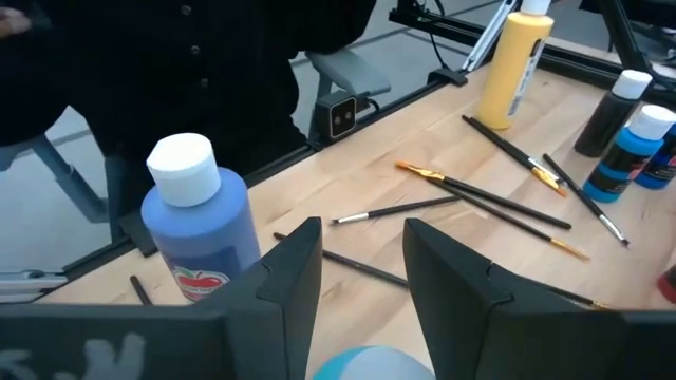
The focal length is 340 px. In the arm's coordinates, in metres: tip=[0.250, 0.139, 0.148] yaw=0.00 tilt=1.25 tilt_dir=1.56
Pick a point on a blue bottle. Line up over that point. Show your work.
Blue bottle: pixel (201, 228)
Where the gripper would land: below the picture
Error right in the picture ≈ -0.068 m
Error up in the picture ≈ 0.033 m
Picture right, in the arm's axes = (cos(yaw), sin(yaw)) = (cos(0.00), sin(0.00)) = (1.000, 0.000)
Picture up, in the arm's axes = (-sin(yaw), cos(yaw)) = (0.000, 1.000)
Move = error right × picture right + error up × picture up = -0.068 × (1.000, 0.000) + 0.033 × (0.000, 1.000) = (-0.068, 0.033) m
New position = tip + move = (0.250, 0.139) + (-0.068, 0.033) = (0.182, 0.172) m
Distance to move = √((-0.068)² + 0.033²) = 0.076 m
Lined up before the move (within 0.02 m)? 0.076 ≥ 0.02, so no
